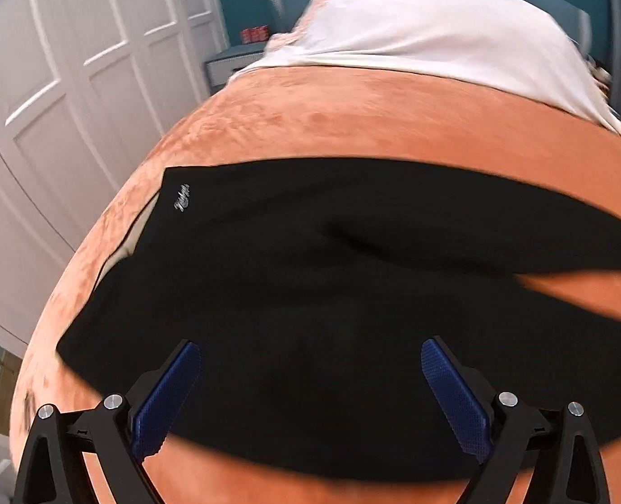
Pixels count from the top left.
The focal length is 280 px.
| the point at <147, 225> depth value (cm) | 33.6 |
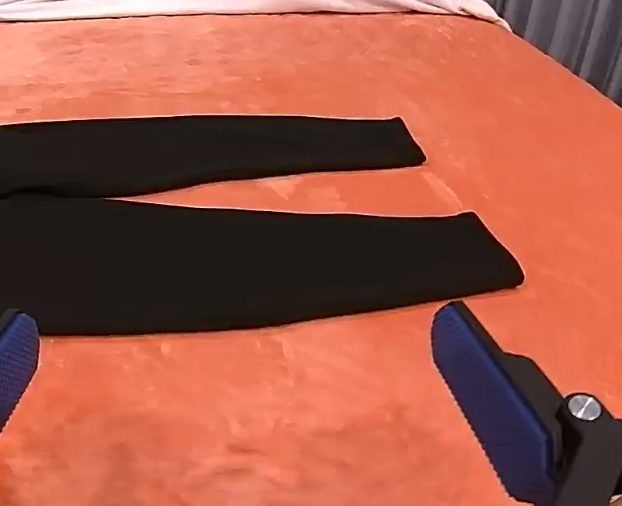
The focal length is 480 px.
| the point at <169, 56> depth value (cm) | 84.4 |
